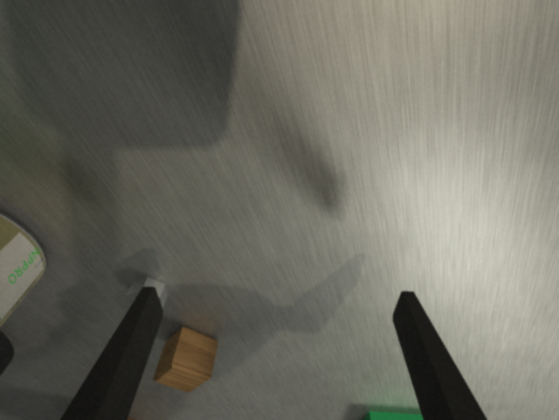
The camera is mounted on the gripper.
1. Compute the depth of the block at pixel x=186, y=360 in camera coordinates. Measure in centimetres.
16.9 centimetres
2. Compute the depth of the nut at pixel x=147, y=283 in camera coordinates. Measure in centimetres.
15.4 centimetres
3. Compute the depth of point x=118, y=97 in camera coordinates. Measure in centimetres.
10.2 centimetres
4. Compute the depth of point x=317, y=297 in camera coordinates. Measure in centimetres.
16.3 centimetres
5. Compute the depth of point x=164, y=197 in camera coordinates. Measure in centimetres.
12.6 centimetres
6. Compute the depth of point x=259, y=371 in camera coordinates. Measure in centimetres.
21.4 centimetres
